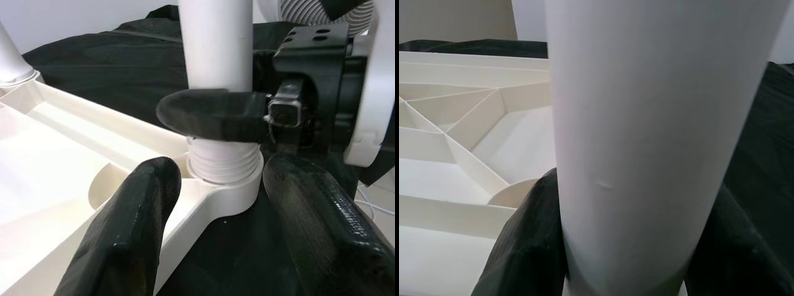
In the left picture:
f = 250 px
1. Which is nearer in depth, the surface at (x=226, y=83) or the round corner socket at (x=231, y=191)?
The surface at (x=226, y=83).
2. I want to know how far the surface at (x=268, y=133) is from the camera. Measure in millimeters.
About 115 millimeters.
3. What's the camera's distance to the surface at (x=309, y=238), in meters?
About 0.065 meters.
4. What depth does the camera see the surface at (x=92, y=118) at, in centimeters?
About 28.5 centimeters.
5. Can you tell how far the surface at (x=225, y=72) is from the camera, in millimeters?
About 135 millimeters.
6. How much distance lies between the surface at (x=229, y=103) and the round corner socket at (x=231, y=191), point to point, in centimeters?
About 7.5 centimeters.
